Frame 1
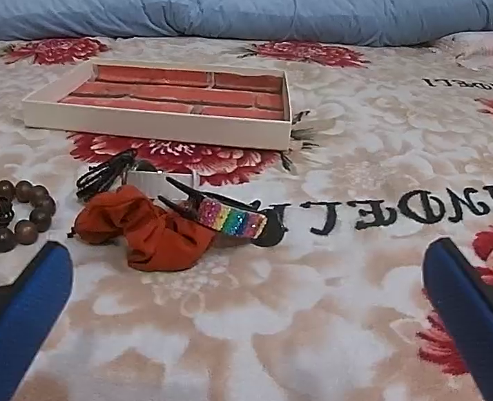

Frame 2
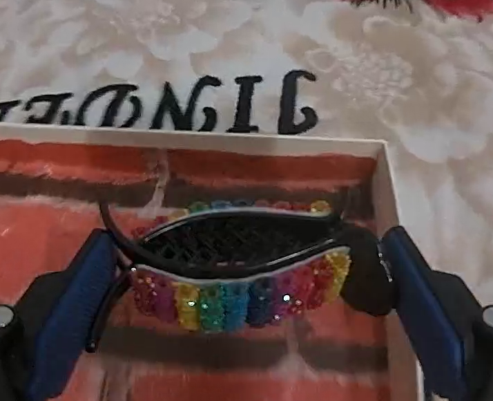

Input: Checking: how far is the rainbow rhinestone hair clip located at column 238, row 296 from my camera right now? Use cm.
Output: 10.4 centimeters
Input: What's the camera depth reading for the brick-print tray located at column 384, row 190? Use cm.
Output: 20.3 centimeters
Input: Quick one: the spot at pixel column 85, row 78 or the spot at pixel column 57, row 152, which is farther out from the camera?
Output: the spot at pixel column 85, row 78
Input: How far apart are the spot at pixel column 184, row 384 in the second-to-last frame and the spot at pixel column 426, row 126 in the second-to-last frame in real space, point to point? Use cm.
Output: 48.3 centimeters
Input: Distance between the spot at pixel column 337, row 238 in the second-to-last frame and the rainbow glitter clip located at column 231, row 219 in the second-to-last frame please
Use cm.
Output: 9.5 centimeters
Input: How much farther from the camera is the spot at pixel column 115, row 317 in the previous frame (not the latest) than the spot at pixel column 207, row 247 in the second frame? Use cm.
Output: 12.4 centimeters
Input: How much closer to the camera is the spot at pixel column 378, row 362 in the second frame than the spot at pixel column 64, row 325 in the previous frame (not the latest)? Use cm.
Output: 4.6 centimeters
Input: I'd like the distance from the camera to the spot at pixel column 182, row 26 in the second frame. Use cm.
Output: 31.1 centimeters
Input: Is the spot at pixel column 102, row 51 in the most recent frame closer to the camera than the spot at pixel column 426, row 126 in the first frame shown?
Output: yes
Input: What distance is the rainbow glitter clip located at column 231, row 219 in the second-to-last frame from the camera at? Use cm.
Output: 28.5 centimeters
